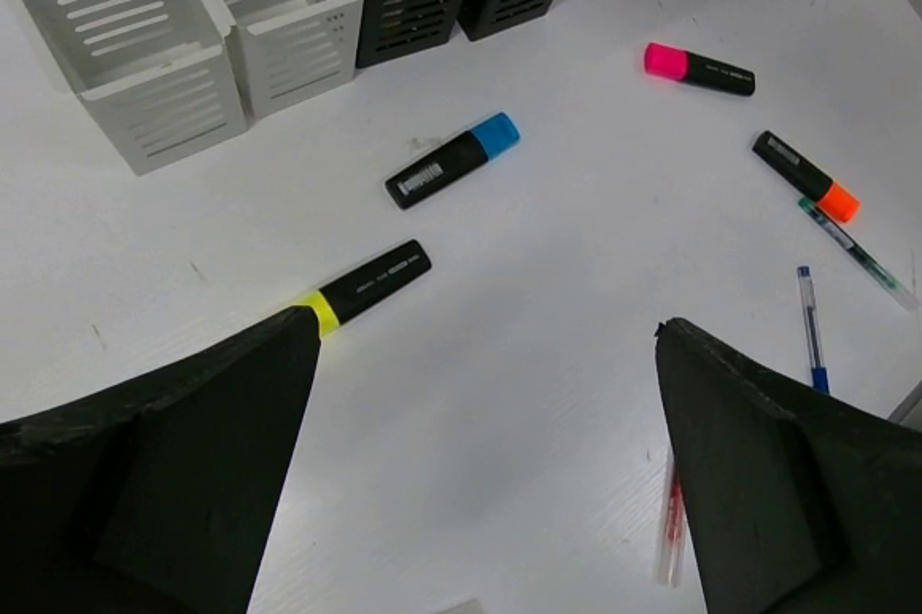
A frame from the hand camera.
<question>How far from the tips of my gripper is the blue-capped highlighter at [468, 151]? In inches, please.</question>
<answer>~12.3 inches</answer>
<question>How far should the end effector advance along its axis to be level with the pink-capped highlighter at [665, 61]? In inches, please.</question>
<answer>~14.8 inches</answer>
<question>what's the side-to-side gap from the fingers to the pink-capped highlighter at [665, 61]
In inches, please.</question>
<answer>5.3 inches to the right</answer>
